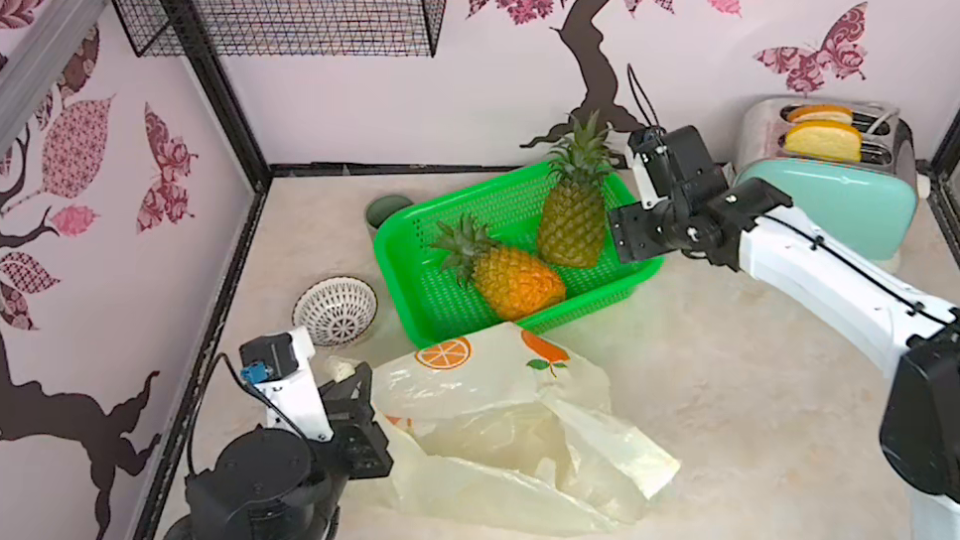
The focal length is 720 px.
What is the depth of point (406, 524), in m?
0.865
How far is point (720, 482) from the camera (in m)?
0.896
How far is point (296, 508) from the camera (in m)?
0.460
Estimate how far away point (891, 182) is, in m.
0.980
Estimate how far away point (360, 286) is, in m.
1.017
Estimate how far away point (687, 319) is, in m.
1.052
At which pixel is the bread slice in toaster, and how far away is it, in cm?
(839, 143), 98.8 cm
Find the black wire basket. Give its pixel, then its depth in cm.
(230, 1), 122.6 cm
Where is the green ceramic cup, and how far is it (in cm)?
(379, 206), 108.9 cm
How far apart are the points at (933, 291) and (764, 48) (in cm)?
44.7
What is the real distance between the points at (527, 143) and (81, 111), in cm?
64.2
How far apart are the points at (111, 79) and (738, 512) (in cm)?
90.1
